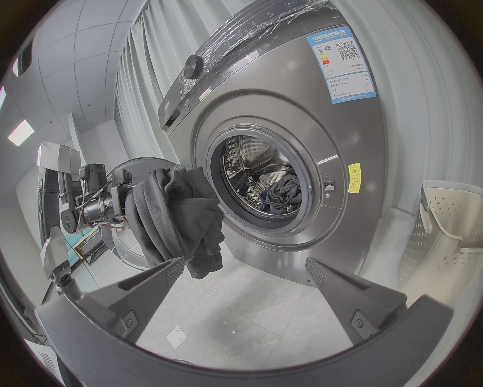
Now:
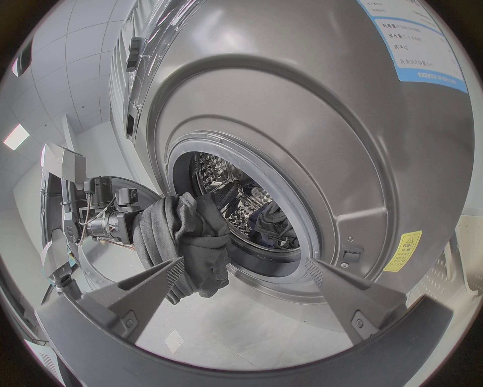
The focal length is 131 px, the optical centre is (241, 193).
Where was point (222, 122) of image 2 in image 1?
[261, 120]
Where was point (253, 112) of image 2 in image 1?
[278, 117]
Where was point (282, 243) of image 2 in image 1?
[288, 208]
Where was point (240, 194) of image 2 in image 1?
[250, 181]
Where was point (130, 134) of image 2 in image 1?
[168, 125]
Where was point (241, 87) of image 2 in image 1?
[273, 106]
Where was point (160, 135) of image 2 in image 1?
[207, 126]
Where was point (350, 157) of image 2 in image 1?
[317, 134]
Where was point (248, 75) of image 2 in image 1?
[277, 101]
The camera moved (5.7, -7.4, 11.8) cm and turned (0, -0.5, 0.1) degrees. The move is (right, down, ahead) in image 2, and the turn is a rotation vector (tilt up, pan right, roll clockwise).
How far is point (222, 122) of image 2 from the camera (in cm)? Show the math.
Match in image 1: (261, 120)
Lens distortion: too large to triangulate
Estimated depth ≈ 11.3 cm
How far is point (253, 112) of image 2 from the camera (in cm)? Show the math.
Match in image 1: (278, 117)
Lens distortion: too large to triangulate
Estimated depth ≈ 9.0 cm
